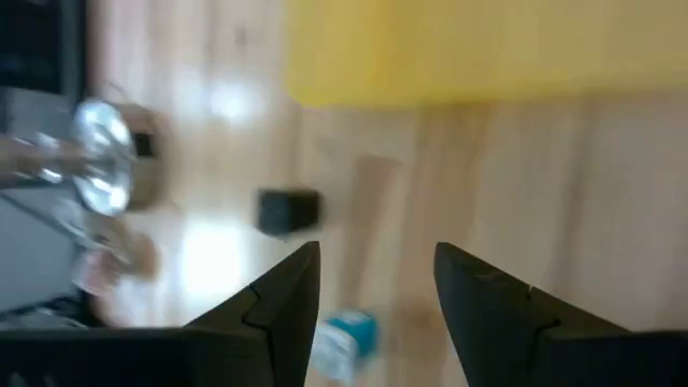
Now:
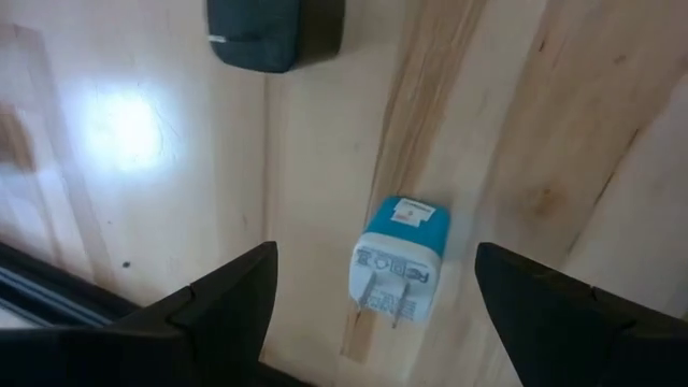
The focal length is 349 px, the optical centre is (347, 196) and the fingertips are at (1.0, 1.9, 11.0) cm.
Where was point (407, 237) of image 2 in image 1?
[347, 330]
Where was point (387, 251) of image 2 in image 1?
[332, 336]
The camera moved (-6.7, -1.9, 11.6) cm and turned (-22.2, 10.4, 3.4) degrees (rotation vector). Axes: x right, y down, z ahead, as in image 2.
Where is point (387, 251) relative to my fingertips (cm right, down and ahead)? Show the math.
Same point in image 1: (332, 336)
Lens distortion: small
Corrected for the turn = (332, 336) rotated by (22.2, -10.4, -3.4) degrees = (274, 198)
Parallax in x = 274 - 387 = -113 px
Pixels from centre = 274 - 347 = -73 px
Depth = (focal length * move right - pixels from centre * move ahead) / parallax = (349 * (-6.7) - (-73) * 11.6) / (-113) = (-2338.3 - (-846.8)) / (-113) = -1491.5 / (-113) = 13.2 cm
Right of the camera = (x - centre x) * depth / focal length = (387 - 347) * 13.2 / 349 = 1.5 cm
Down from the camera = (y - centre y) * depth / focal length = (251 - 196) * 13.2 / 349 = 2.1 cm
Offset = (right, down, depth) - fingertips = (1.5, 2.1, 13.2) - (1.0, 1.9, 11.0) = (0.5, 0.2, 2.2) cm
If I closed now, would that point be between the fingertips? no
